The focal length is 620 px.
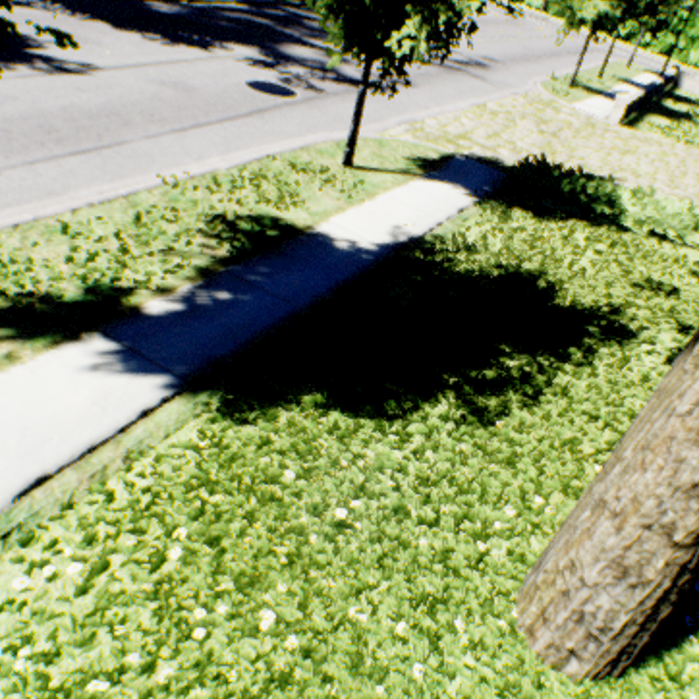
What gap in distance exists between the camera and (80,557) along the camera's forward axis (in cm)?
431

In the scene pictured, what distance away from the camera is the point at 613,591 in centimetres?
337

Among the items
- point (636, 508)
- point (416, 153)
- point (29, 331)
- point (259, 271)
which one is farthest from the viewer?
point (416, 153)

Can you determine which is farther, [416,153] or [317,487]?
[416,153]

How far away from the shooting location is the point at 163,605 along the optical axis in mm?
4074

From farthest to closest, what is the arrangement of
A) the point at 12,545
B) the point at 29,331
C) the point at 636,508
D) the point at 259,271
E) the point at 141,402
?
the point at 259,271 > the point at 29,331 > the point at 141,402 > the point at 12,545 > the point at 636,508

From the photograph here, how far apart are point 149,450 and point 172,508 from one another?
0.68m

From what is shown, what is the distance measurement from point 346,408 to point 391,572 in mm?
1809

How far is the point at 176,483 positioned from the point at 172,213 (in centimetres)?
453

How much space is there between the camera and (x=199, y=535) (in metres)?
4.50

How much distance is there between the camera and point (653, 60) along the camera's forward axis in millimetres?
43739

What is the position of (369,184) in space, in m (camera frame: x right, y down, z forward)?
(0.40, -2.84, 10.68)

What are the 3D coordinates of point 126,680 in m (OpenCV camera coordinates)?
(-1.22, 1.86, 3.67)

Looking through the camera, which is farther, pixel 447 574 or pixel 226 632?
pixel 447 574

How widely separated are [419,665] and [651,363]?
500 cm

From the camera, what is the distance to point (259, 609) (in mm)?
4079

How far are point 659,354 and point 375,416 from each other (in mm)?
3952

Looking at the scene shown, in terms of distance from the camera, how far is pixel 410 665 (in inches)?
151

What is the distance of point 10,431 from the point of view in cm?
507

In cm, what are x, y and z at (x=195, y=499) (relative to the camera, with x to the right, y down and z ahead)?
(-111, 111, 480)

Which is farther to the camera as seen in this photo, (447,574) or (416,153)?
(416,153)

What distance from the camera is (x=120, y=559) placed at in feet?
14.4

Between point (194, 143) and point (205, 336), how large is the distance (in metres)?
5.47
